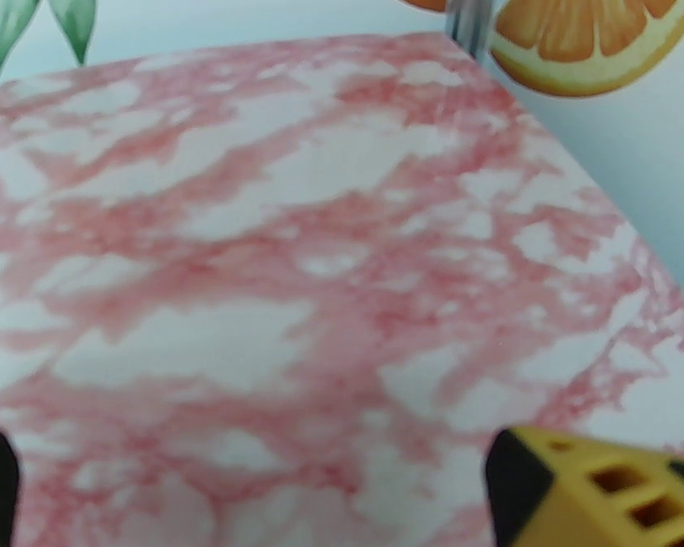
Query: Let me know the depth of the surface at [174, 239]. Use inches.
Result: 10.2 inches
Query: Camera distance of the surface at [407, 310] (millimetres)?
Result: 247 millimetres
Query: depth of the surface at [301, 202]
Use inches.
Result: 11.3 inches
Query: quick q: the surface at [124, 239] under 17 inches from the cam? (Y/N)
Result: Y
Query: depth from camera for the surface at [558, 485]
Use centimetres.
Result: 7.7 centimetres
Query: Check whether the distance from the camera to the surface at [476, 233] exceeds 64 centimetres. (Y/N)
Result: N
